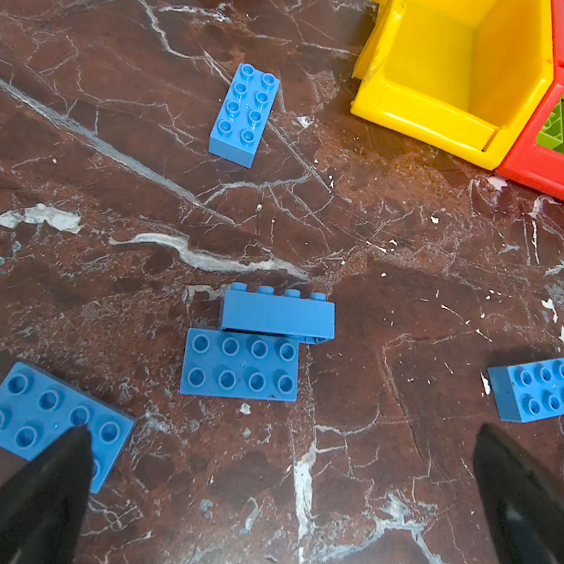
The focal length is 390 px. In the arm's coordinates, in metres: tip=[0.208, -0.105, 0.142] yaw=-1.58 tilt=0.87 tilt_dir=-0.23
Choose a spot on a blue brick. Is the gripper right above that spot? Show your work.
Blue brick: at (235, 364)
Spot straight below the gripper: (215, 421)
Offset right in the image ≈ 0.008 m
Offset up in the image ≈ 0.027 m
Image right, in the arm's axes = (cos(yaw), sin(yaw)) = (cos(-1.58), sin(-1.58)) = (-0.009, -1.000)
Image up, in the arm's axes = (-sin(yaw), cos(yaw)) = (1.000, -0.009)
Move = offset right · image right + offset up · image up = 0.008 · (-0.009, -1.000) + 0.027 · (1.000, -0.009) = (0.027, -0.008) m
New position = tip + move = (0.208, -0.105) + (0.027, -0.008) = (0.235, -0.113) m
Distance to move = √(0.027² + (-0.008)²) = 0.028 m
Lined up (within 0.02 m)? 0.028 ≥ 0.02, so no
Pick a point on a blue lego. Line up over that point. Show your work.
Blue lego: at (255, 86)
Spot straight below the gripper: (215, 421)
Offset right in the image ≈ 0.014 m
Offset up in the image ≈ 0.203 m
Image right, in the arm's axes = (cos(yaw), sin(yaw)) = (cos(-1.58), sin(-1.58)) = (-0.009, -1.000)
Image up, in the arm's axes = (-sin(yaw), cos(yaw)) = (1.000, -0.009)
Move = offset right · image right + offset up · image up = 0.014 · (-0.009, -1.000) + 0.203 · (1.000, -0.009) = (0.203, -0.016) m
New position = tip + move = (0.208, -0.105) + (0.203, -0.016) = (0.411, -0.121) m
Distance to move = √(0.203² + (-0.016)²) = 0.204 m
Lined up before moving (within 0.02 m)? 0.204 ≥ 0.02, so no
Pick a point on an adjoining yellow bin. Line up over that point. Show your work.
Adjoining yellow bin: at (457, 61)
Spot straight below the gripper: (215, 421)
Offset right in the image ≈ 0.205 m
Offset up in the image ≈ 0.280 m
Image right, in the arm's axes = (cos(yaw), sin(yaw)) = (cos(-1.58), sin(-1.58)) = (-0.009, -1.000)
Image up, in the arm's axes = (-sin(yaw), cos(yaw)) = (1.000, -0.009)
Move = offset right · image right + offset up · image up = 0.205 · (-0.009, -1.000) + 0.280 · (1.000, -0.009) = (0.278, -0.208) m
New position = tip + move = (0.208, -0.105) + (0.278, -0.208) = (0.486, -0.313) m
Distance to move = √(0.278² + (-0.208)²) = 0.347 m
Lined up before moving (within 0.02 m)? 0.347 ≥ 0.02, so no
